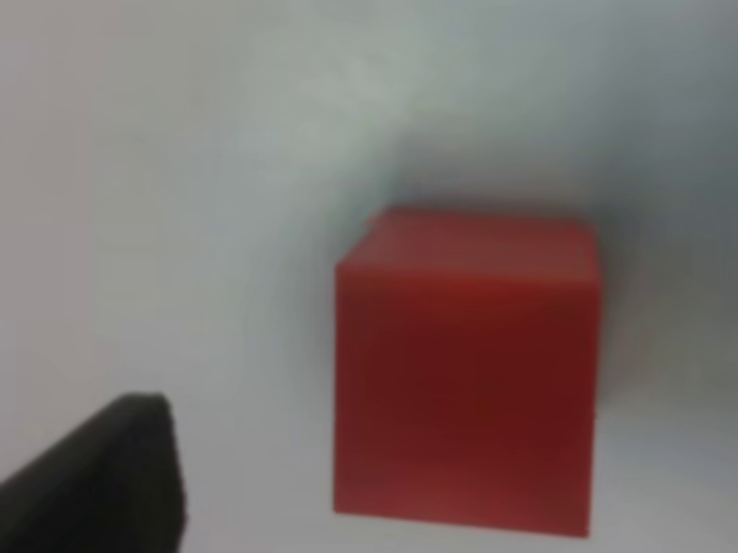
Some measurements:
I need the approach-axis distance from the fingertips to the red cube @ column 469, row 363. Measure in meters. 0.015
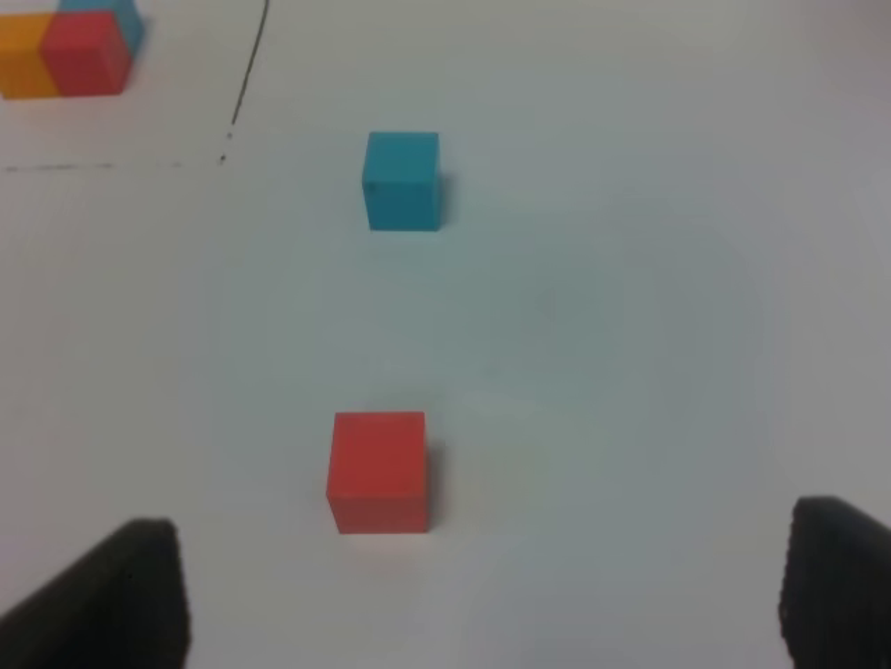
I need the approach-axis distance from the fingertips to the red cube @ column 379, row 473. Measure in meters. 0.198
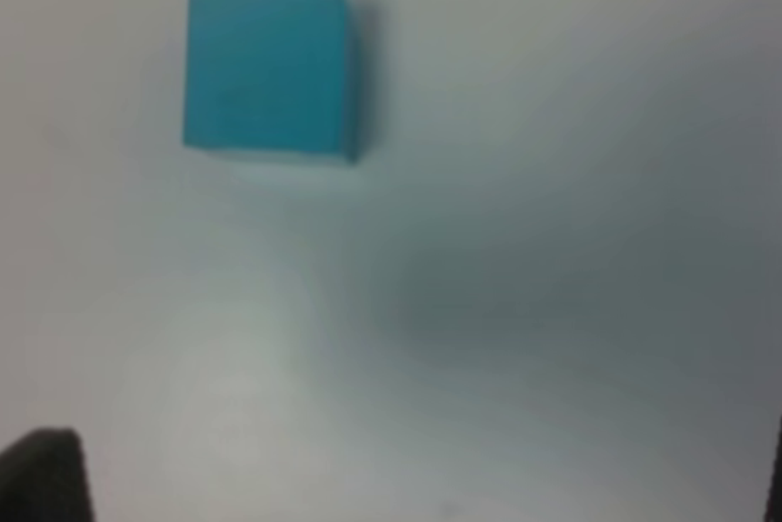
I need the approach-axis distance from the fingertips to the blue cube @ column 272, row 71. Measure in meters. 0.114
